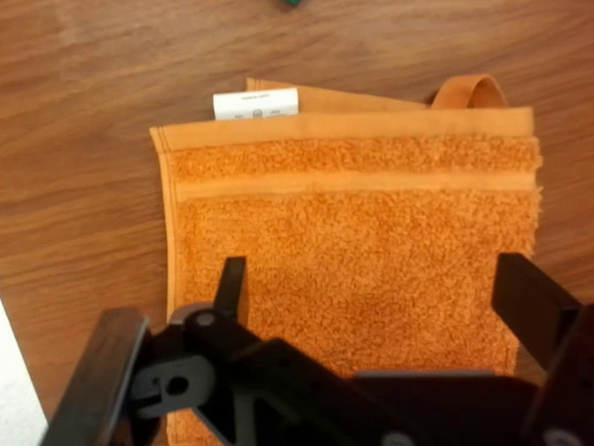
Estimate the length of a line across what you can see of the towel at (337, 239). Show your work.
Real size: about 18.3 cm
Endpoints: (168, 256), (537, 220)
Apparent size = sqrt((537 - 168)^2 + (256 - 220)^2) = 371 px
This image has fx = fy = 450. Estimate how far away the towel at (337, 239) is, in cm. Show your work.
Depth = focal length * real size / apparent size = 450 * 18.3 / 371 = 22.2 cm
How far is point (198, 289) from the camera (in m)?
0.231
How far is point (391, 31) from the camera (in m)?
0.221
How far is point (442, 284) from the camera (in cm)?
23.2
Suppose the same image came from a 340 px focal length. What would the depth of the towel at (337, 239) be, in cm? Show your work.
Depth = focal length * real size / apparent size = 340 * 18.3 / 371 = 16.8 cm
